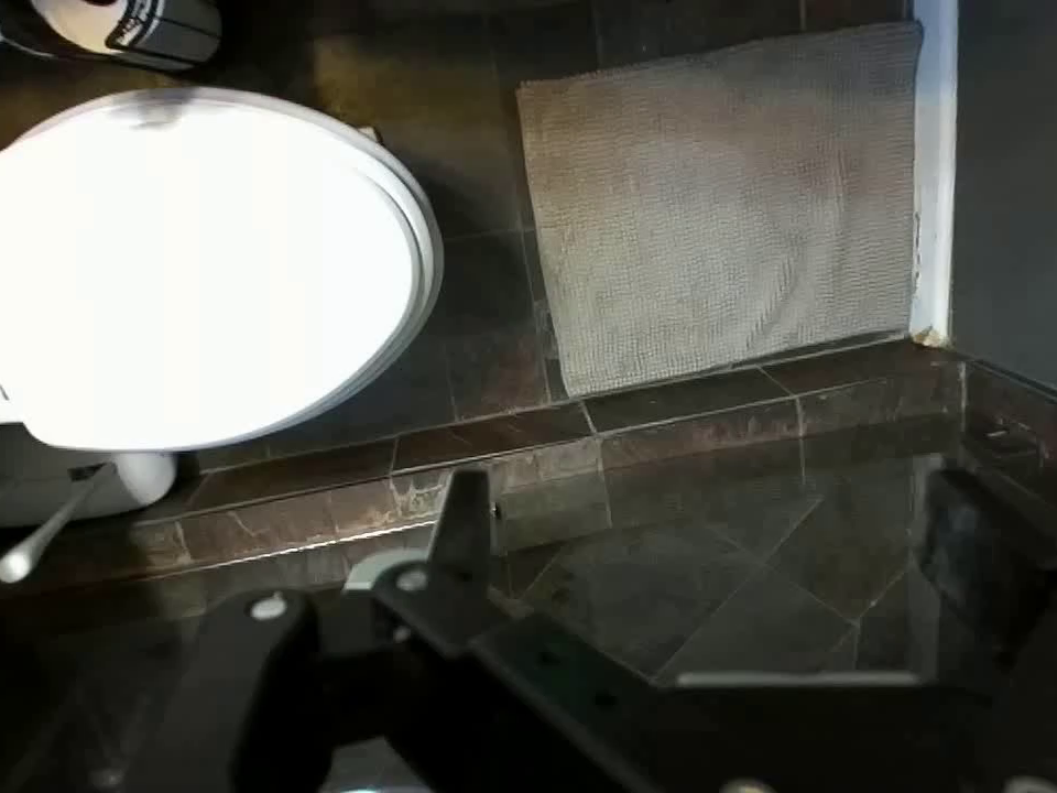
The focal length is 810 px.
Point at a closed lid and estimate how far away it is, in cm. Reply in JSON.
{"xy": [187, 275], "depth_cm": 81.2}
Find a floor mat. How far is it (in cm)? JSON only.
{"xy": [728, 208], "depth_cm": 124.0}
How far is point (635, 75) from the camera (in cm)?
116.6
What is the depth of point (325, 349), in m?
0.862
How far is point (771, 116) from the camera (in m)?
1.201
